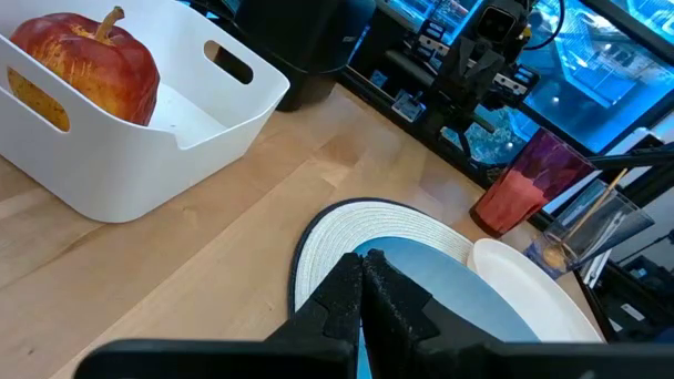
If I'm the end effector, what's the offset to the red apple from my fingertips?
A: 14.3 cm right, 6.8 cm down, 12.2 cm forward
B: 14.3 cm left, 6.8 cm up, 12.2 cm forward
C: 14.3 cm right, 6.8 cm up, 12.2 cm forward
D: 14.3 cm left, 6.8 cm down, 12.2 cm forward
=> B
